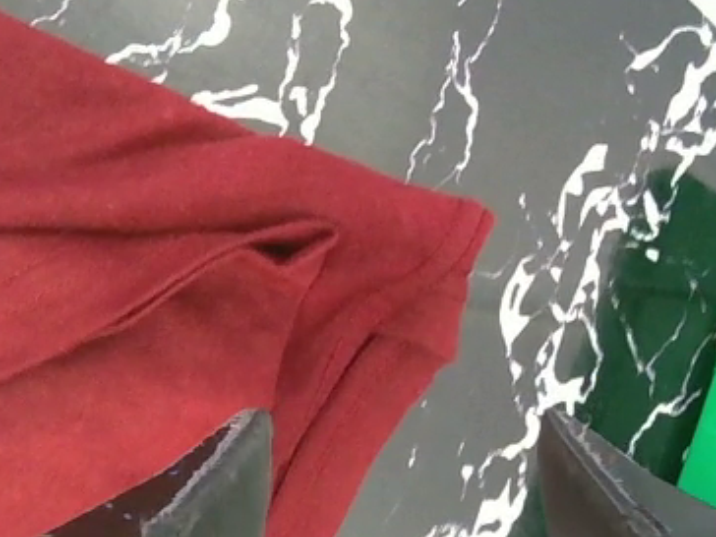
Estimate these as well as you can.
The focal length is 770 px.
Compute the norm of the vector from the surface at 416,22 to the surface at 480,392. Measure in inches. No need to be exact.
Approx. 5 inches
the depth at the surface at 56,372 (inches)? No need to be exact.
Approx. 8 inches
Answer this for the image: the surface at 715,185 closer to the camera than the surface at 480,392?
No
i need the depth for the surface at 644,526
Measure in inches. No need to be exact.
Approx. 3 inches
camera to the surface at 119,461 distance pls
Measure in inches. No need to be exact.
Approx. 8 inches
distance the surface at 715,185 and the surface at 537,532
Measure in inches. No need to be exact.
Approx. 6 inches
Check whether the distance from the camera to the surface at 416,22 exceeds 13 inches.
No
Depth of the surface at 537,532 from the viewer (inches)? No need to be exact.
Approx. 11 inches
